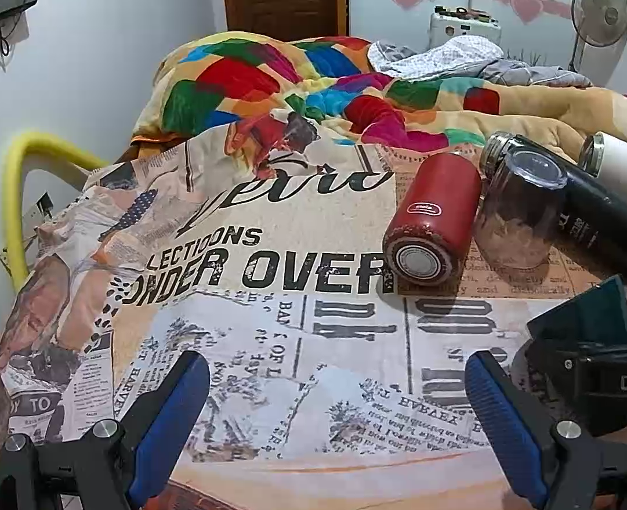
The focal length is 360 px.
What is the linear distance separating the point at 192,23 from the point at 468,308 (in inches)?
101.42

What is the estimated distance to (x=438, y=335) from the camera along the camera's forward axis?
0.764 feet

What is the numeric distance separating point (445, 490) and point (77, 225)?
1.703 feet

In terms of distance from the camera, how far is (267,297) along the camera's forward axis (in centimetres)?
27.2

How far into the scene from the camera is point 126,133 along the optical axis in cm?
151.4

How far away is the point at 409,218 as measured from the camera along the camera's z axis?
0.763 feet

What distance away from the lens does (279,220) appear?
13.19 inches

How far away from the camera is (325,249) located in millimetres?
303

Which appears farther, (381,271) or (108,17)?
(108,17)

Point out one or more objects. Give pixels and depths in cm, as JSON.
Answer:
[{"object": "cup", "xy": [522, 214], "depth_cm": 23.7}, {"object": "colourful blanket", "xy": [312, 89], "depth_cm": 82.7}]

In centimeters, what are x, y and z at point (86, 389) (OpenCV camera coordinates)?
(-20.0, 11.4, 24.8)

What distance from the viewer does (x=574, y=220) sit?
0.255 m

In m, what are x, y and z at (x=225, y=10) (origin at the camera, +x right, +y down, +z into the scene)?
(-0.719, -1.907, 2.261)

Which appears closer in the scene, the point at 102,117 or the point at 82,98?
the point at 82,98

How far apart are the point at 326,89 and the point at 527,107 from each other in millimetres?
478

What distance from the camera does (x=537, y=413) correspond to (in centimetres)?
7.1

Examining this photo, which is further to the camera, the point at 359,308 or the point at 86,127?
the point at 86,127

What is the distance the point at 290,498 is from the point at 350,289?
0.157 metres
